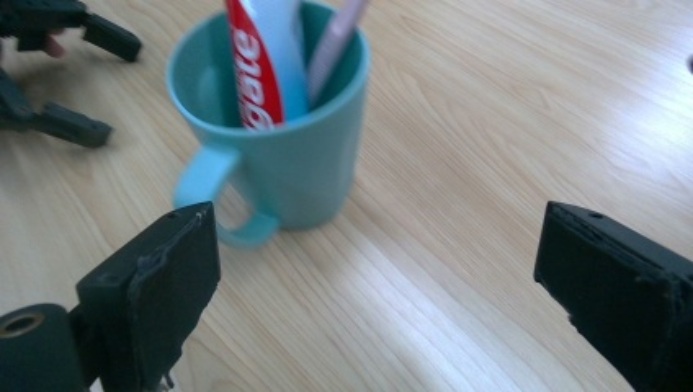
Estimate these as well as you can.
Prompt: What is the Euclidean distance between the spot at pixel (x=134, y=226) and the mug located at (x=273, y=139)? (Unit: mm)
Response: Approximately 144 mm

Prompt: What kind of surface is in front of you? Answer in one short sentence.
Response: It is a light surface with a wood-grain look.

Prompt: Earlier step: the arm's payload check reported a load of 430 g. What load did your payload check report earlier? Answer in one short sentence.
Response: The payload check reported a load of 430 g.

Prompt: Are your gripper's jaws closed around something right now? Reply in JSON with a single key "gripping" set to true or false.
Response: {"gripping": false}

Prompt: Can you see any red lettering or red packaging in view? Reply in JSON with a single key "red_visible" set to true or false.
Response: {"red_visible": true}

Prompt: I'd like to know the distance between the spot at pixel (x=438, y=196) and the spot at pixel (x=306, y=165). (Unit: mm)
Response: Approximately 106 mm

